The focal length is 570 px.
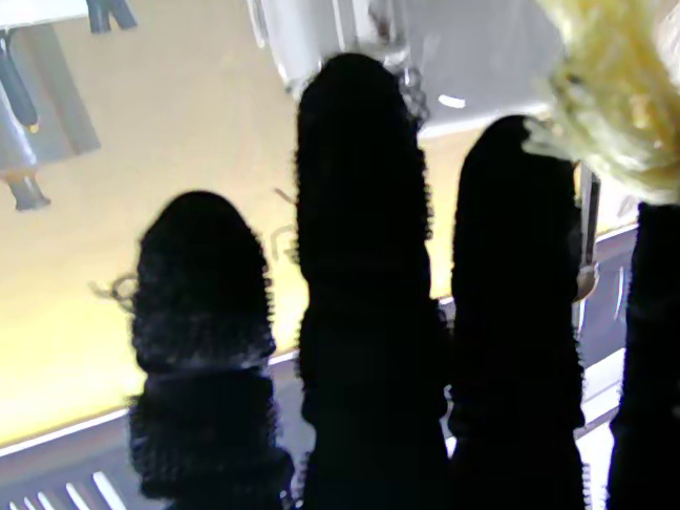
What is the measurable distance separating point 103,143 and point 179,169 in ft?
0.18

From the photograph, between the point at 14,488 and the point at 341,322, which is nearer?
the point at 341,322

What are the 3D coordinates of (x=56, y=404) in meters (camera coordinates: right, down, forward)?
(-0.227, 0.123, 0.518)

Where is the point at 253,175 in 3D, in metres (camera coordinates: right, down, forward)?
(-0.068, -0.066, 0.501)

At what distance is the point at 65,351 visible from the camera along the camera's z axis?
0.50 meters

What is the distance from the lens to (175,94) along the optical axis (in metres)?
0.46

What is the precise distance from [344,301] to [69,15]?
16.27 inches

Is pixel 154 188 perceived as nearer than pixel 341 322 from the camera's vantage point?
No

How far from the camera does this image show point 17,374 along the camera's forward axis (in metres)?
0.50

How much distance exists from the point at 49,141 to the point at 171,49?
0.11m

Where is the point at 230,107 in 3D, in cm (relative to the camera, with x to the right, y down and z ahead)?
(-8.2, -11.5, 47.4)

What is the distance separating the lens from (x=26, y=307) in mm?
481

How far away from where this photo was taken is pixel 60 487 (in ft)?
1.78

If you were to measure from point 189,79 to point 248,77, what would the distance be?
4.3 cm

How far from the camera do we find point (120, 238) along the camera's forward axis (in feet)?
1.59

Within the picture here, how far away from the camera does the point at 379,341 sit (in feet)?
0.30

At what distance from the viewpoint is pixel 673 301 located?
98mm

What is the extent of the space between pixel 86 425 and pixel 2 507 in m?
0.09

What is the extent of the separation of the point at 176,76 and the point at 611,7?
40.9 cm

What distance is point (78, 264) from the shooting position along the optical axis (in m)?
0.48

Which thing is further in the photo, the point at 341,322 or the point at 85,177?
the point at 85,177
